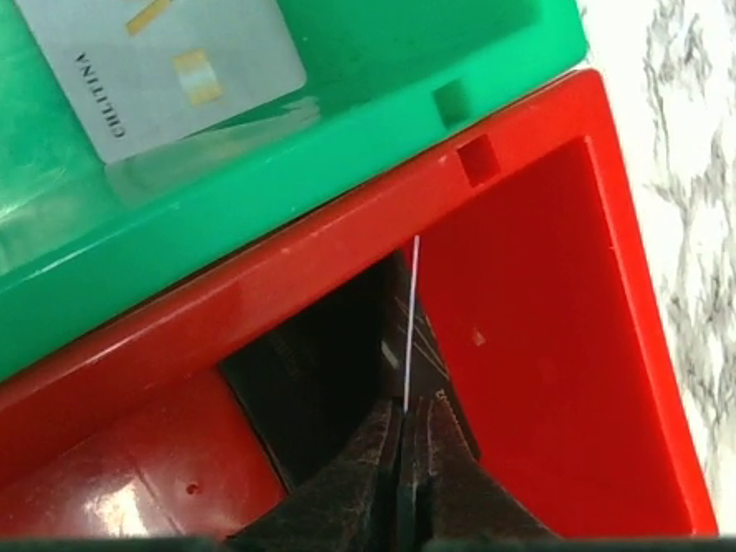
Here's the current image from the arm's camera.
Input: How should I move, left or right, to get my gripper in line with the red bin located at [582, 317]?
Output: Right.
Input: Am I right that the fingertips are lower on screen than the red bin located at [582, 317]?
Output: Yes.
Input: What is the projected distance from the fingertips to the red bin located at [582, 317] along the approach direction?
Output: 19 millimeters.
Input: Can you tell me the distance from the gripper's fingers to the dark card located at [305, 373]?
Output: 40 millimeters.
